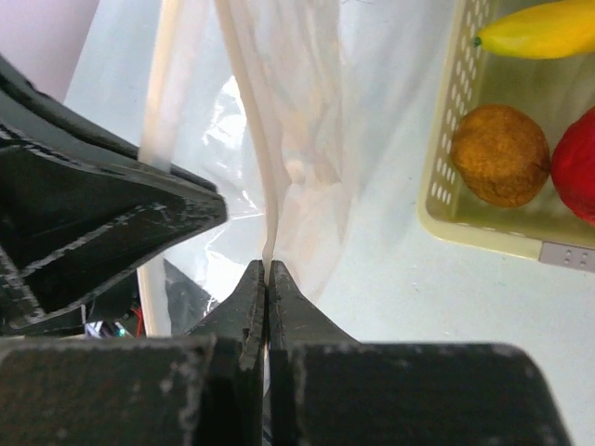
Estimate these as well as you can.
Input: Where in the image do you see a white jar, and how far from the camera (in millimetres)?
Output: I don't see the white jar anywhere in the frame.
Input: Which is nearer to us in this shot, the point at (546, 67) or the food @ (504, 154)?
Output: the food @ (504, 154)
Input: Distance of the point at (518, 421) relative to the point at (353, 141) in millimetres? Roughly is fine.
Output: around 327 mm
